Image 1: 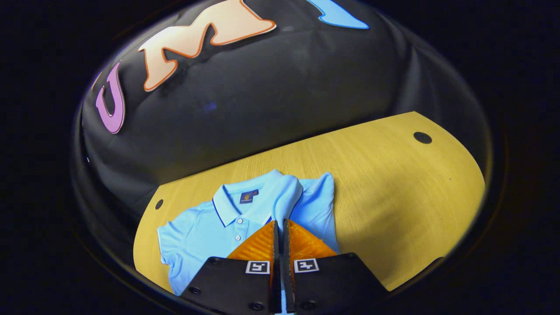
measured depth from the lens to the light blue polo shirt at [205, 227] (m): 0.221
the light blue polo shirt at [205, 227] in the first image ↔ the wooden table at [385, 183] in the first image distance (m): 0.347
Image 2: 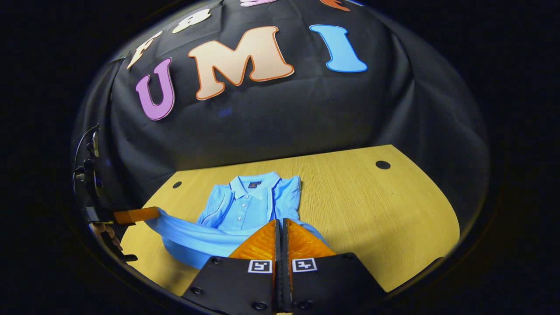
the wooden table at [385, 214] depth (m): 0.231
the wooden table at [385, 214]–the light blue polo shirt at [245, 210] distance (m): 0.347
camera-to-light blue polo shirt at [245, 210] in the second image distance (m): 0.335
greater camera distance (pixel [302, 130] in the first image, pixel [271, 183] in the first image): pixel [302, 130] in the first image
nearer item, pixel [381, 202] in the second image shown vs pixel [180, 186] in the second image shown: pixel [381, 202] in the second image shown
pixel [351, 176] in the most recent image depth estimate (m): 0.375
